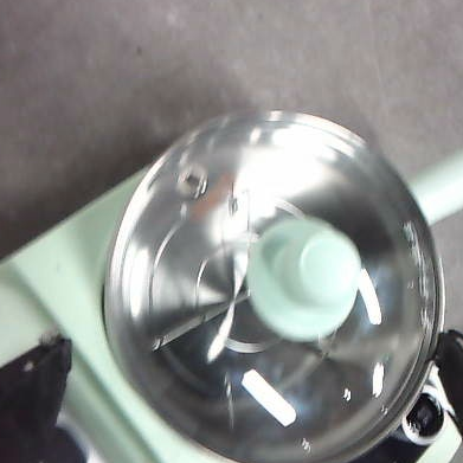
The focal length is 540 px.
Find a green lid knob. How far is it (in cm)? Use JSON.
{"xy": [302, 274], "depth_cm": 19.9}
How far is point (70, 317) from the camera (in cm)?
29.1
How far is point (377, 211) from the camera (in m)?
0.266
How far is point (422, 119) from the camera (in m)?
0.463
